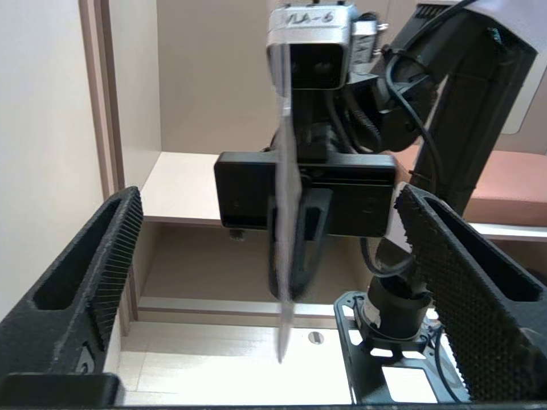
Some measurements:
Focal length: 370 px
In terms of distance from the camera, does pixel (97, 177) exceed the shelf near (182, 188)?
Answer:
No.
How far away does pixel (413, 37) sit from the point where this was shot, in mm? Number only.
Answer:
381
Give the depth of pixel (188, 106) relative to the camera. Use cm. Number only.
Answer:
126.3
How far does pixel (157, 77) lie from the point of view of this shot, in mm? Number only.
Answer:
1183
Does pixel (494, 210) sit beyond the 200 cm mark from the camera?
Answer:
No.
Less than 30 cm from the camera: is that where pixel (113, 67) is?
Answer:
No.
